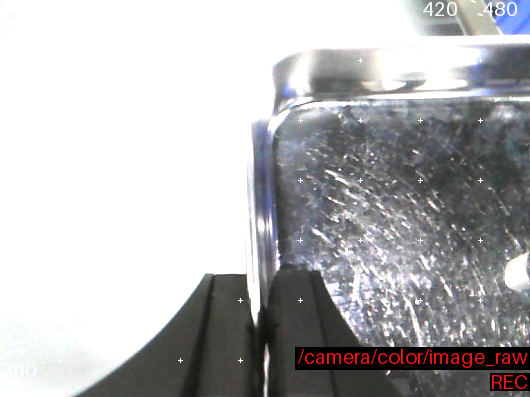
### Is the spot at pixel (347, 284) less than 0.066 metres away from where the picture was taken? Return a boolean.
False

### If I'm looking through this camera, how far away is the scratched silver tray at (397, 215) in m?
Around 0.14 metres.

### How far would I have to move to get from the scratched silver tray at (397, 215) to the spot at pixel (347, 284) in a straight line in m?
Around 0.03 metres.

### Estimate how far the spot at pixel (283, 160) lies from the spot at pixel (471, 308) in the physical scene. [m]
Around 0.08 metres.

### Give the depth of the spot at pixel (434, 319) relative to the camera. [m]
Around 0.13 metres.

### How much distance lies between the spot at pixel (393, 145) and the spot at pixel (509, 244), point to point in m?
Around 0.05 metres.

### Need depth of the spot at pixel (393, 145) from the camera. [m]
Around 0.14 metres.

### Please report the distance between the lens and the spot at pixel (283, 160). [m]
Around 0.14 metres.

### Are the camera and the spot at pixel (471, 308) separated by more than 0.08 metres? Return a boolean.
True

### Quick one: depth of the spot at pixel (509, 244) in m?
Around 0.14 metres.

